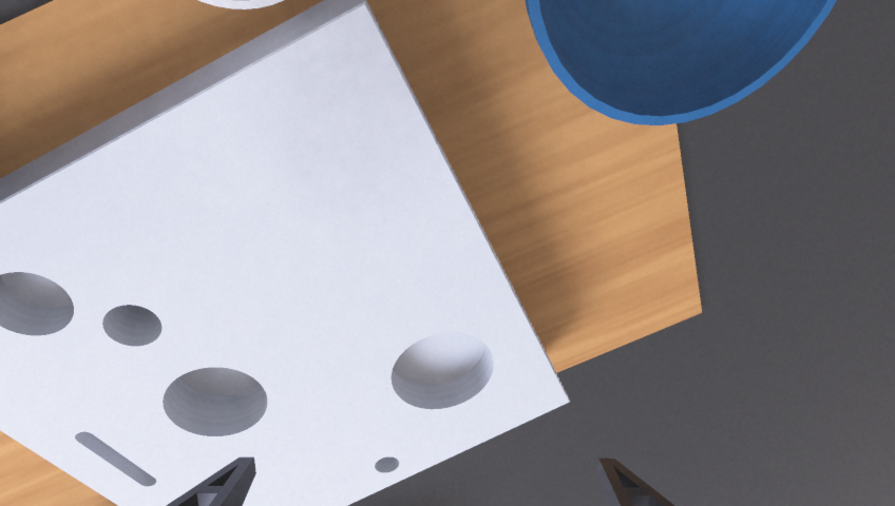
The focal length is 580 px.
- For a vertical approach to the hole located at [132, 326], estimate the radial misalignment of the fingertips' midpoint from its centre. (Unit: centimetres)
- 8 centimeters.
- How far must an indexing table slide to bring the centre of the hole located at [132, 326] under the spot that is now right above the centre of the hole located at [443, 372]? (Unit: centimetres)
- 11 centimeters.
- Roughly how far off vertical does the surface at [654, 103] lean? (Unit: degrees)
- 14°.
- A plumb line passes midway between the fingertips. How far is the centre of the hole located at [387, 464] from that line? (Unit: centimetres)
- 9 centimeters.
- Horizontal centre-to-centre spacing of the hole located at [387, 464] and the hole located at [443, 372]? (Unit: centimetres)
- 6 centimeters.
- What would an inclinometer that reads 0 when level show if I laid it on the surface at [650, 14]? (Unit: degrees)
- 1°.
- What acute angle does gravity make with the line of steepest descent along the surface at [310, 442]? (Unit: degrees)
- 90°.
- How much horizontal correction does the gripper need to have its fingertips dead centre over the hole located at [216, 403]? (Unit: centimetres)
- 8 centimeters.
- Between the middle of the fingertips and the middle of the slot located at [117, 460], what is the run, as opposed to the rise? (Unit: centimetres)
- 12 centimeters.
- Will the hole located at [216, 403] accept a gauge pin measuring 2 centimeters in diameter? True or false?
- True.
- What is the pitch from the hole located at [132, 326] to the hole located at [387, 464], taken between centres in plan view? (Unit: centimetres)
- 12 centimeters.
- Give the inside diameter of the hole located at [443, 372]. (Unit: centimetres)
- 4 centimeters.
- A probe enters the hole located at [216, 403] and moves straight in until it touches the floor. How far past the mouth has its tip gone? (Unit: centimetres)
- 2 centimeters.
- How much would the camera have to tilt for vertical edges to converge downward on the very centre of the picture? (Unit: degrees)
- 35°.
